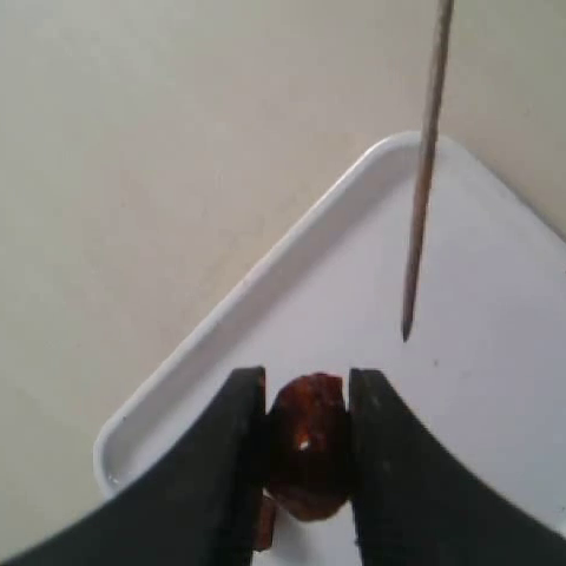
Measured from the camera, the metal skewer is 25 cm away.
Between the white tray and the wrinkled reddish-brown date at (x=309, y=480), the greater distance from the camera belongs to the white tray.
